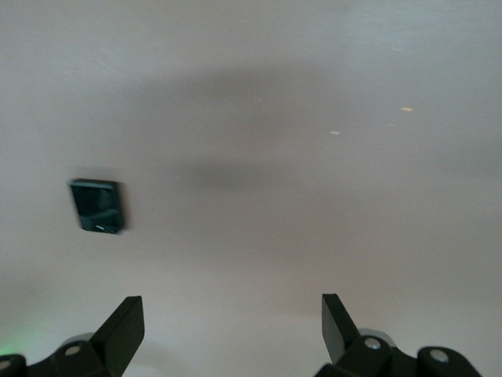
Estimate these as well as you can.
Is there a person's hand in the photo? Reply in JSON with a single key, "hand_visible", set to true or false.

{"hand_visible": false}

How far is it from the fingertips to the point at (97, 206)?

0.365 m

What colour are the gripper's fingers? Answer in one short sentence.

The gripper's fingers are black.

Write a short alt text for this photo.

A robot gripper's two fingers reach in above a plain surface with a small, dark, rectangular object on it.

